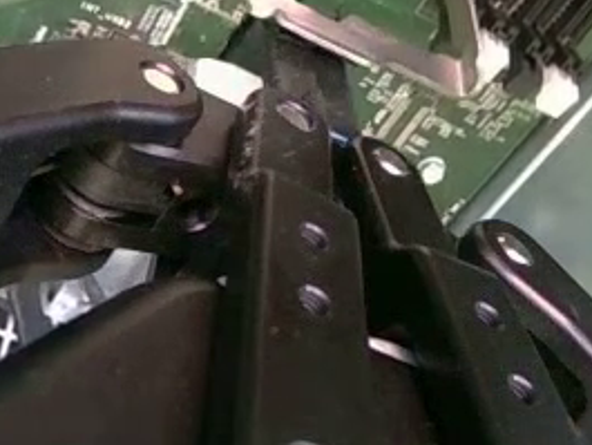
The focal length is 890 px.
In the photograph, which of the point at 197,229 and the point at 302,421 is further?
the point at 197,229

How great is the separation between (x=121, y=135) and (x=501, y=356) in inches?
1.94

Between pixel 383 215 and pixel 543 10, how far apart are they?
0.112 m

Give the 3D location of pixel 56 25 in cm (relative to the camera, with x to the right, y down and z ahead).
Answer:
(-5.7, -4.7, 20.5)

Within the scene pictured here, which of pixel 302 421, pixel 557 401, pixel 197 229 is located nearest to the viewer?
pixel 302 421

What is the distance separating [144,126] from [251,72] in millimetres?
42

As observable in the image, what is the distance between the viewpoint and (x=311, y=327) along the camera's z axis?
0.265 feet

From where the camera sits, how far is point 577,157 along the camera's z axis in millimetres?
222

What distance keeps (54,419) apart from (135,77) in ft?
0.182

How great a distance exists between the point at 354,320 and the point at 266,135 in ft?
0.122

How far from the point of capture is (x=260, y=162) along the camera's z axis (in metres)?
0.109

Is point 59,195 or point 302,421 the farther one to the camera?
point 59,195

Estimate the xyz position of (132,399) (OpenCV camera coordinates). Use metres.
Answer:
(-0.013, 0.014, 0.072)

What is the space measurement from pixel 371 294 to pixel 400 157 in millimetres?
32

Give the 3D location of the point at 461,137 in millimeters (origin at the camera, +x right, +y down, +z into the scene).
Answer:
(43, -23, 236)

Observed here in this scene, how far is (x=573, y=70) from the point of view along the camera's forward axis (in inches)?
8.18

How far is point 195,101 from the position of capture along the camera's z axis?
11.5 centimetres

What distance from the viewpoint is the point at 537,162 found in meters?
0.234

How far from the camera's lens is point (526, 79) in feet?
0.669

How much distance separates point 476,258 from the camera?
0.120 metres

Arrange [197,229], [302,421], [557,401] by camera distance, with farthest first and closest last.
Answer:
[197,229], [557,401], [302,421]

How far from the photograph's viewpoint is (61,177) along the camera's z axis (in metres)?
0.107
